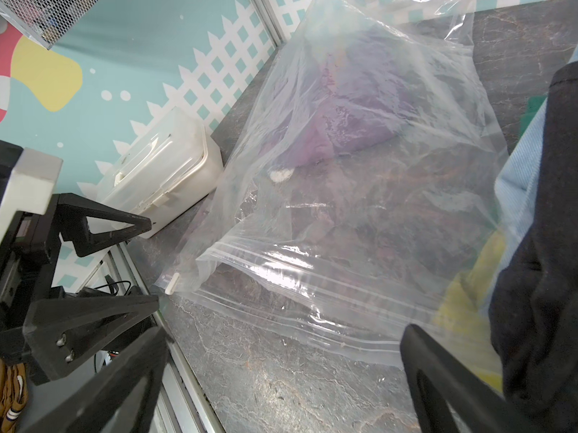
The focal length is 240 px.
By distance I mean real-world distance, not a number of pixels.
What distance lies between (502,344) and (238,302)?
31.4cm

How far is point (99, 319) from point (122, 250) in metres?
0.498

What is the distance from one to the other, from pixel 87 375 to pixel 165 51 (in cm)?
67.2

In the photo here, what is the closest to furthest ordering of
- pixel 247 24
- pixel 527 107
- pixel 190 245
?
1. pixel 527 107
2. pixel 190 245
3. pixel 247 24

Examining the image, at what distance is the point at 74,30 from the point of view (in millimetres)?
461

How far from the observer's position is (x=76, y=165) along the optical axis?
53.4cm

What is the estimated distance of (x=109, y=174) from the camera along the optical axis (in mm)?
553

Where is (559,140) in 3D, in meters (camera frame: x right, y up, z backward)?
(0.176, 0.046, -0.161)

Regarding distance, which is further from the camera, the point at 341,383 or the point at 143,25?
the point at 143,25

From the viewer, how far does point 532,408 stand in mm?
105

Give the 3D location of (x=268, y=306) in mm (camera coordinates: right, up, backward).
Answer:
(-30, -118, -346)

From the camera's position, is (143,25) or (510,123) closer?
(510,123)

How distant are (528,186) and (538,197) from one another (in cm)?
3.3

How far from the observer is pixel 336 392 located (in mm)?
262

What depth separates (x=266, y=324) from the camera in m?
0.335

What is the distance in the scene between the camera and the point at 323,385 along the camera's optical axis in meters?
0.270

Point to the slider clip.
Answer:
(172, 283)

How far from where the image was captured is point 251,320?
0.347m
